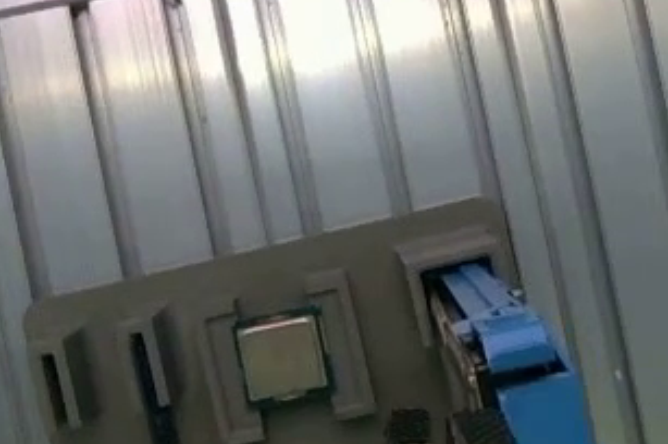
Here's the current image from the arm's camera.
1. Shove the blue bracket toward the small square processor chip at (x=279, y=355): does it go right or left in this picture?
left
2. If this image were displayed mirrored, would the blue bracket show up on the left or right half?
left
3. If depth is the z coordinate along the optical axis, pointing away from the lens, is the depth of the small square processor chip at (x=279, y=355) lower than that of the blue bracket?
no
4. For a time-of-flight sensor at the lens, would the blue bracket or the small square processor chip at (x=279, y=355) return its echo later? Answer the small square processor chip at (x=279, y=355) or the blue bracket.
the small square processor chip
